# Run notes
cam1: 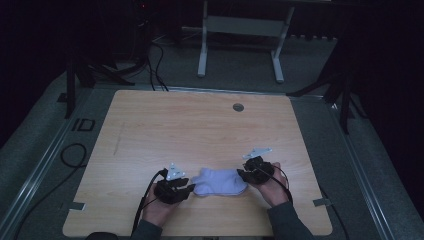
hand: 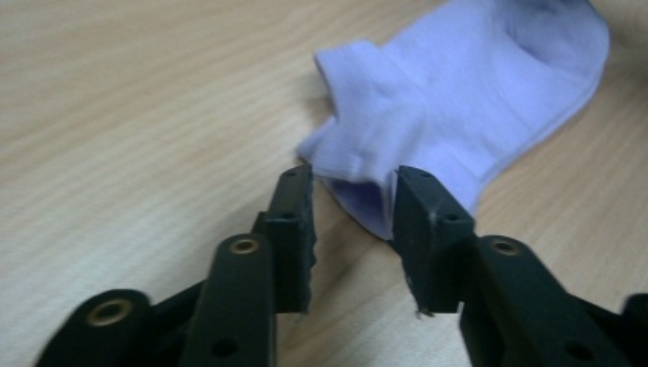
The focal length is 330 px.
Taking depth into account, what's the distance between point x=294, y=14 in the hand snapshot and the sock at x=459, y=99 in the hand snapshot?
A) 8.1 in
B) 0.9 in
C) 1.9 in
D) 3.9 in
D
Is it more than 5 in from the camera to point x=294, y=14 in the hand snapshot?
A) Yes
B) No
A
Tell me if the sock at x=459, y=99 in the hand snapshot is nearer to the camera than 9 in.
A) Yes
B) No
A
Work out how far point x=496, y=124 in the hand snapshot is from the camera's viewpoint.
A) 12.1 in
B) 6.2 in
B
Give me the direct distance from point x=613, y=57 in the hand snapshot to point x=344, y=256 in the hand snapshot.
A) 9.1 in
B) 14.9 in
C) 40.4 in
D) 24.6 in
A
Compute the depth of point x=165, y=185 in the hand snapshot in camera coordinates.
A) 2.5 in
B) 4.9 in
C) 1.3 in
B
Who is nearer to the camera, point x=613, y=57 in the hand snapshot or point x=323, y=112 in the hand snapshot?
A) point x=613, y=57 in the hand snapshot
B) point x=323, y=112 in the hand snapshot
B
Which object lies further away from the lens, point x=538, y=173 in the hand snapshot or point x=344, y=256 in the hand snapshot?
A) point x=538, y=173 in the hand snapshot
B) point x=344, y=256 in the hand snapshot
A
